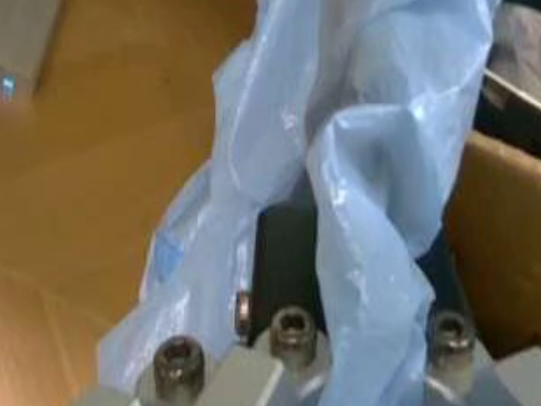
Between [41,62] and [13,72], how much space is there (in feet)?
0.16

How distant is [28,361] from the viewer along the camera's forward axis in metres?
0.85

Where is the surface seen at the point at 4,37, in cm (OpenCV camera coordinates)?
(-42.7, -20.0, 93.2)

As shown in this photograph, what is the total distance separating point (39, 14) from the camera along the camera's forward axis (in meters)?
0.97

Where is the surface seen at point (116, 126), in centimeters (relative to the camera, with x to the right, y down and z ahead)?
(-26.4, -9.9, 99.7)

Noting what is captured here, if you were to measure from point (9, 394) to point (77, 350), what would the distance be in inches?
3.95

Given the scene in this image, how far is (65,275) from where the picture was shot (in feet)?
2.95

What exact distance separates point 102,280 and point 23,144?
210 millimetres

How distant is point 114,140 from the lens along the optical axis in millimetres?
989

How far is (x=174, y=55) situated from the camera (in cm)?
107.7

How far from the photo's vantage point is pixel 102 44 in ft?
3.38

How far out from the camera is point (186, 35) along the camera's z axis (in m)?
1.10

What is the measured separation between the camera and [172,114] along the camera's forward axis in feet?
3.42

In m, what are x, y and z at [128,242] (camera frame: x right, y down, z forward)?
(-0.231, 0.048, 0.948)

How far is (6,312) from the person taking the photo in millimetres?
854
